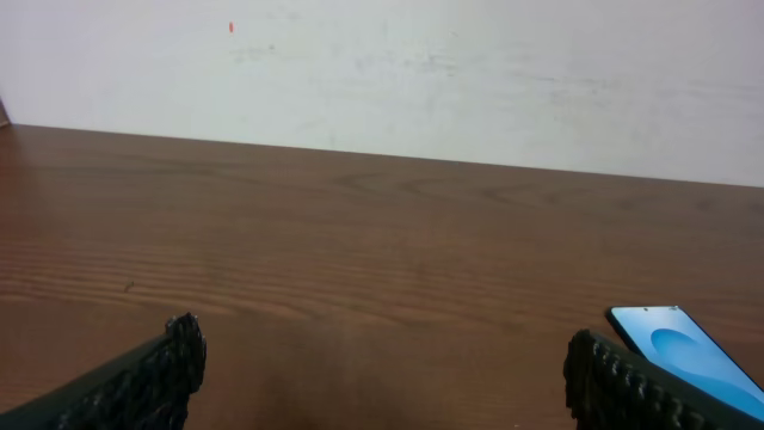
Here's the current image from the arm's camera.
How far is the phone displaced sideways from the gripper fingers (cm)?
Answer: 23.3 cm right.
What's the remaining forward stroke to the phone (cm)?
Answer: About 17.9 cm, forward only.
